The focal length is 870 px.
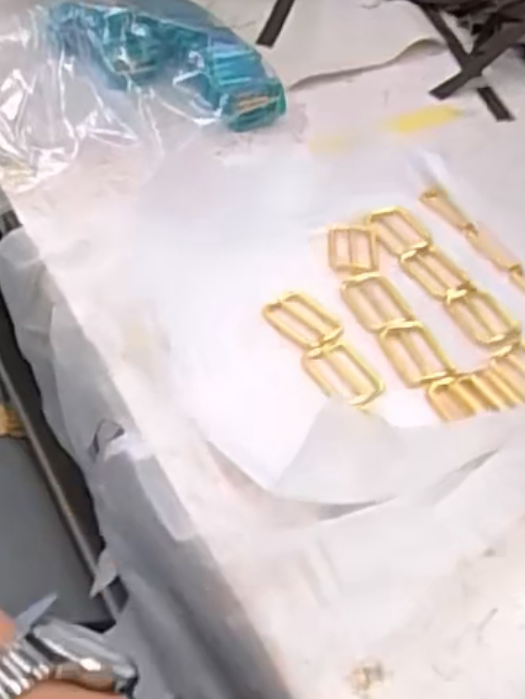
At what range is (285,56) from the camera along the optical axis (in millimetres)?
722

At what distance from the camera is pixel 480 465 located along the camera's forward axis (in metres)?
0.39

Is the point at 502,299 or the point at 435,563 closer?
the point at 435,563

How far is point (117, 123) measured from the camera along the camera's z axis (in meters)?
0.61

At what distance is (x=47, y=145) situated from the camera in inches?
23.37

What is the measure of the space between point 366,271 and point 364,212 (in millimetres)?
58

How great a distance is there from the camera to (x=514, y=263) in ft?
1.77

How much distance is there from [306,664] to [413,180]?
344 mm

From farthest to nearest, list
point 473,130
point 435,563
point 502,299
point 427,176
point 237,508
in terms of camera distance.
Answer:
point 473,130, point 427,176, point 502,299, point 237,508, point 435,563

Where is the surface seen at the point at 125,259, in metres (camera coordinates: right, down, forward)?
(-0.083, -0.055, 0.531)

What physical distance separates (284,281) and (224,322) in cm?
5.1

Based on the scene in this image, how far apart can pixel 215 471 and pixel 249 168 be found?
0.865ft

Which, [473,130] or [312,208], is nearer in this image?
[312,208]

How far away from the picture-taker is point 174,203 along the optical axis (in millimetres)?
586

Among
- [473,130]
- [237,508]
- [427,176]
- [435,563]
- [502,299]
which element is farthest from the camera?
[473,130]

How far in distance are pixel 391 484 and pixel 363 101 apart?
40.9 cm

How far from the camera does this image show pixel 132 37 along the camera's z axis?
2.161 ft

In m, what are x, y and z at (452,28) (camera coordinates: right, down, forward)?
(0.175, -0.296, 0.784)

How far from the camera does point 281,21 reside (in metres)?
0.80

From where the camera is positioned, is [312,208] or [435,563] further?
[312,208]

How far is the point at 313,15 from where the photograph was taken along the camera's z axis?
785 millimetres

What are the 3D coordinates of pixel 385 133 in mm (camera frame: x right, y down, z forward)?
(91, -160, 635)

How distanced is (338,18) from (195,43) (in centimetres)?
17.6
